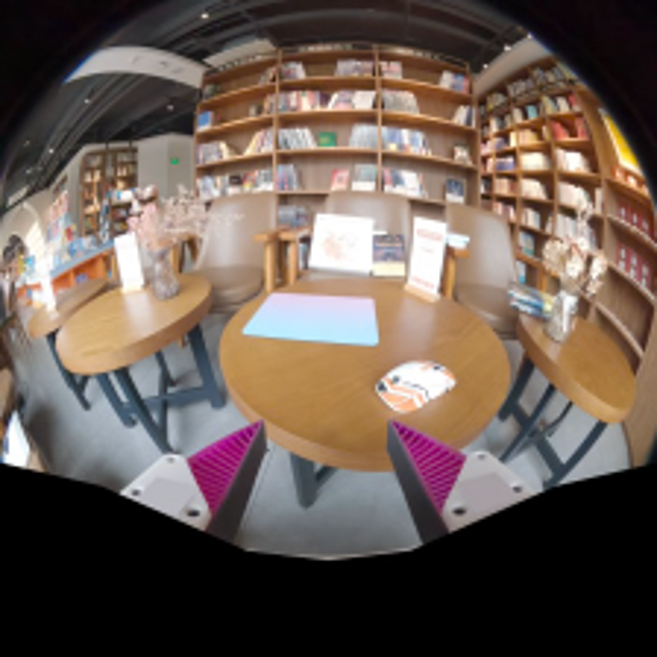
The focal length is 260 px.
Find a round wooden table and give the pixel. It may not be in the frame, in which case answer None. (294, 397)
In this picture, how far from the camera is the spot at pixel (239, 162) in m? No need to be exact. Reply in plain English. The estimated depth of the spot at pixel (239, 162) from the camera is 2.01 metres.
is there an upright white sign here Yes
